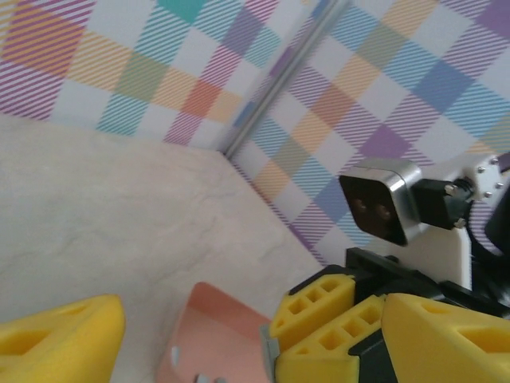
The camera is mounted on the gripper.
The three-part move needed to put the fingertips on the pink tray located at <211, 327> is five centimetres to the left, twenty-six centimetres down and twenty-two centimetres forward.
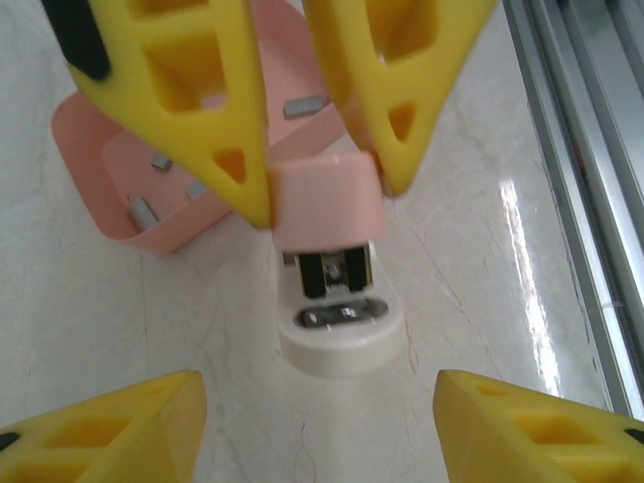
The three-part move needed to put the fingertips on the salmon-pink tray located at <86, 136> is seventeen centimetres to the left, two centimetres up and twenty-three centimetres forward.
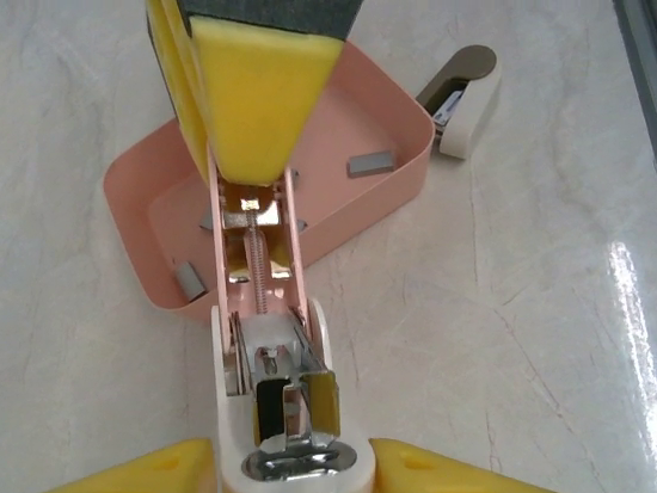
The three-part move needed to put the fingertips on the staples located at <370, 164> is five centimetres to the right, one centimetre up and twenty-three centimetres forward.
